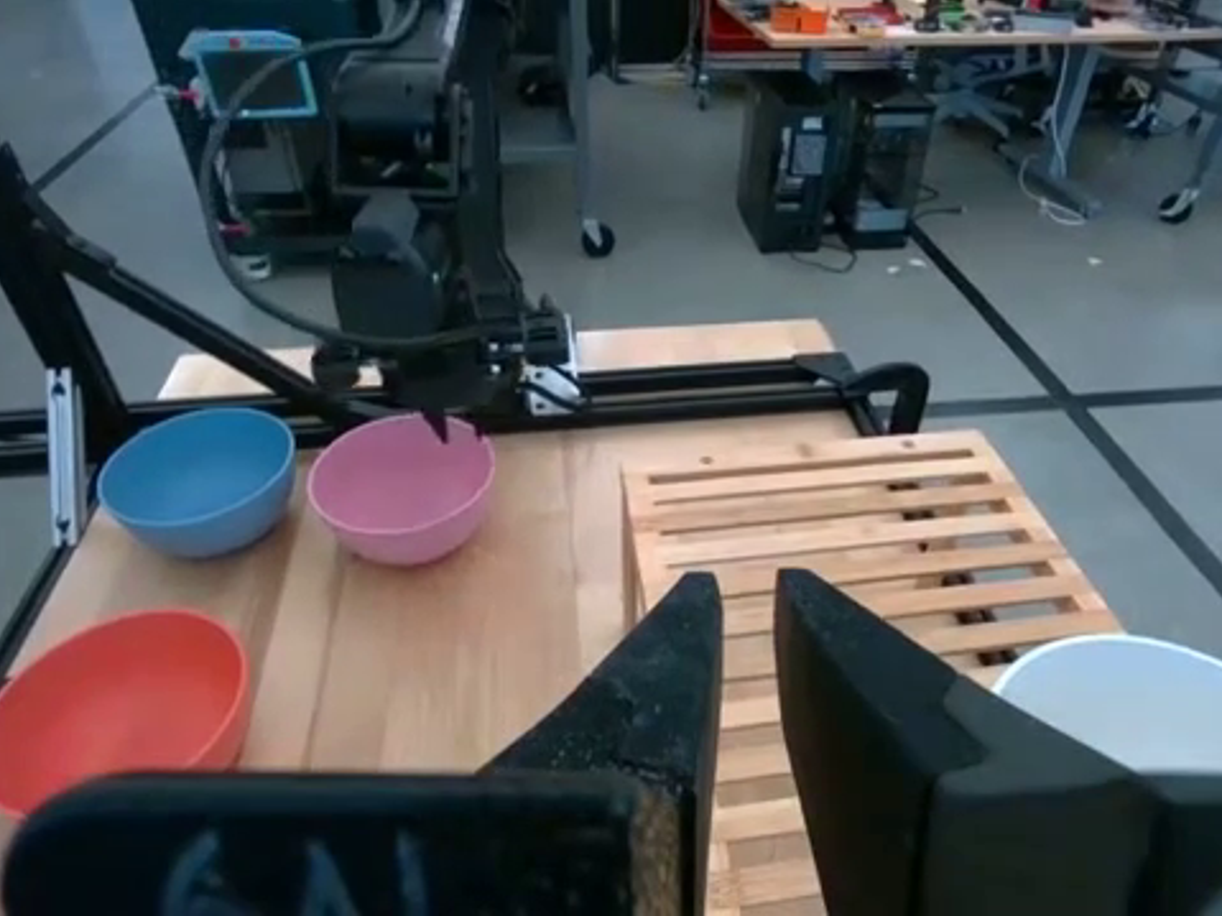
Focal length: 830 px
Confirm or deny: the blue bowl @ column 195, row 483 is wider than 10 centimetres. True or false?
true

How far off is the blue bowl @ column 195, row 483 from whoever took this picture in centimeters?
73.2

